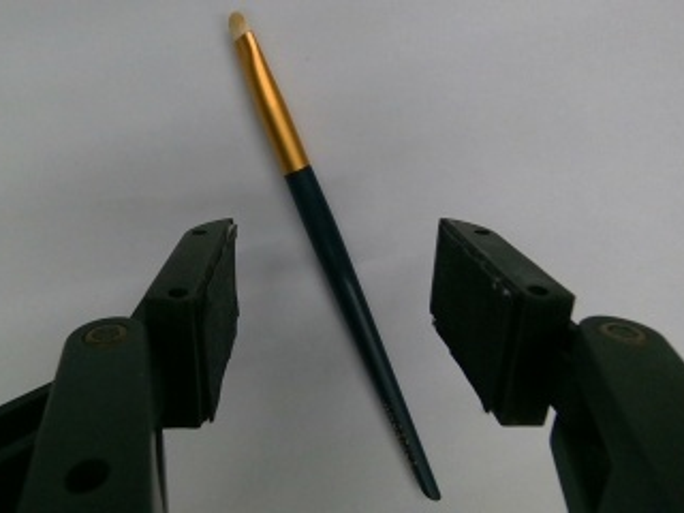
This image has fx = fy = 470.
more distant: pixel (x=501, y=385) or pixel (x=22, y=422): pixel (x=501, y=385)
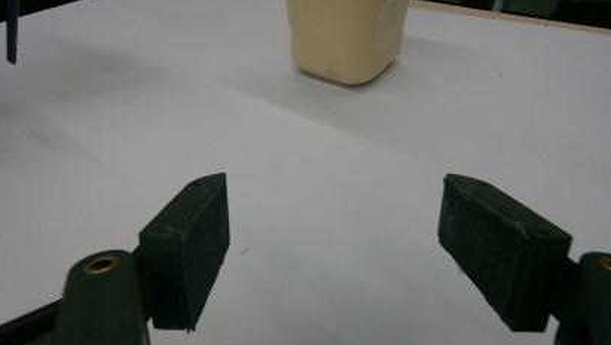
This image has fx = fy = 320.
more distant: pixel (x=312, y=307) or pixel (x=342, y=208): pixel (x=342, y=208)
